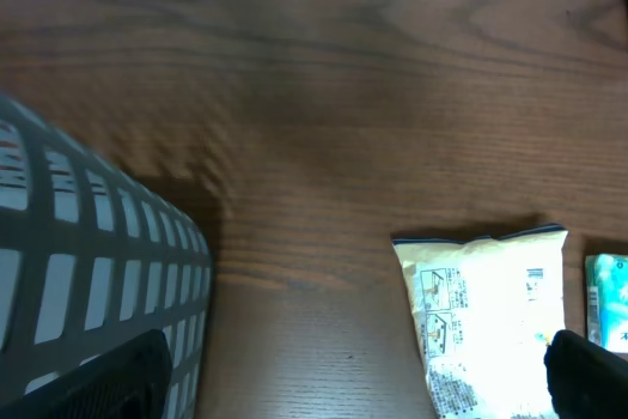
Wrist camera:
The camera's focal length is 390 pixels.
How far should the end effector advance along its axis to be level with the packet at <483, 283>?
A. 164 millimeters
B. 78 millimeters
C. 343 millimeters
A
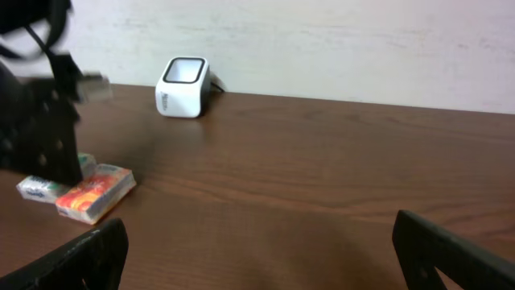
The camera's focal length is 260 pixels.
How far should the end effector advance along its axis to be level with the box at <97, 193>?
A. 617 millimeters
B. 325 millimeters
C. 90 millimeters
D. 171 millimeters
D
